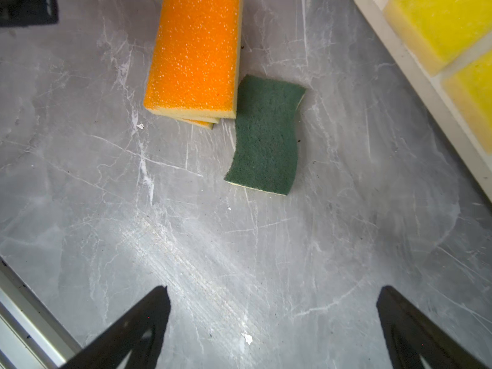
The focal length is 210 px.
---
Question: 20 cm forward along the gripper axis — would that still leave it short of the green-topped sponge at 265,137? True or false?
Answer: False

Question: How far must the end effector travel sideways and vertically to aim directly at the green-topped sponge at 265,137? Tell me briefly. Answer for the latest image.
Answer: Jog 0.8 cm left and 2.6 cm up.

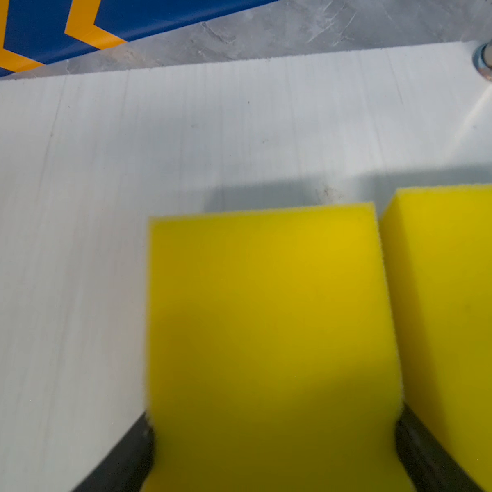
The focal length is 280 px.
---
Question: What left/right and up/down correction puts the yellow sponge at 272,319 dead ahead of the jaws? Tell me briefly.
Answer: 0.2 cm left and 3.4 cm up should do it.

